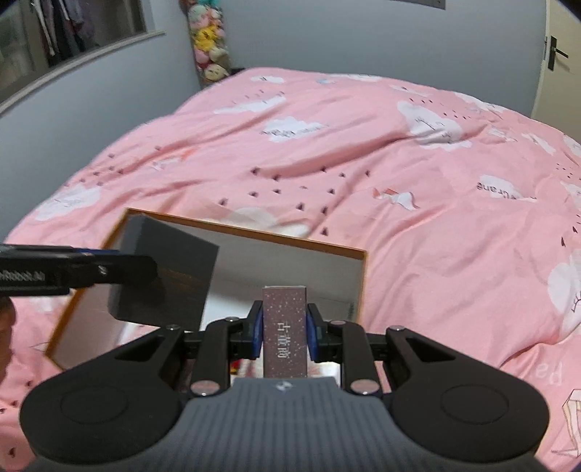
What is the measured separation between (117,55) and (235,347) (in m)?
1.855

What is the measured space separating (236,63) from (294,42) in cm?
53.1

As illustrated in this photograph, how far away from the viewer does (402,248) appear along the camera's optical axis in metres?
0.318

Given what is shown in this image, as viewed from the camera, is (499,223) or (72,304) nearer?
(72,304)

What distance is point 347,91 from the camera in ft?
2.119

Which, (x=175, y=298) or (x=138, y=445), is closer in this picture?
(x=138, y=445)

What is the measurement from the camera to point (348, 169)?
47.3 cm

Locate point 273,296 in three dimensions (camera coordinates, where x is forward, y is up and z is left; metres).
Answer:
(0.127, -0.025, 0.006)

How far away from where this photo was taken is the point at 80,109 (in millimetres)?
1034

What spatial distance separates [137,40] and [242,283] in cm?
184.3

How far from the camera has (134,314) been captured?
0.142m

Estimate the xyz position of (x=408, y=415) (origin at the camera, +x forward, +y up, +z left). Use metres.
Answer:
(0.044, -0.036, -0.026)

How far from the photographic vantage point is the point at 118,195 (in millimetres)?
443

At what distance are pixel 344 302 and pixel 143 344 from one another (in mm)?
272

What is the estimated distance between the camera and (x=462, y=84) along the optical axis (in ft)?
4.310

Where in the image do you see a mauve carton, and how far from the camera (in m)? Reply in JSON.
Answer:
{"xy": [285, 326], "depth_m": 0.121}

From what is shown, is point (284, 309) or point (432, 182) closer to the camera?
point (284, 309)

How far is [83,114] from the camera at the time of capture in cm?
106.4
